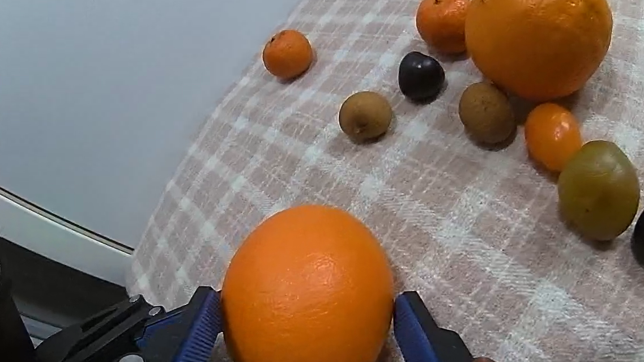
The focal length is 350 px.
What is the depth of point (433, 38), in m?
0.165
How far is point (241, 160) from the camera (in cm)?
25.0
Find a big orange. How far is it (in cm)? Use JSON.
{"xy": [308, 298], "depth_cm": 10.1}
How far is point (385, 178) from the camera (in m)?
0.165
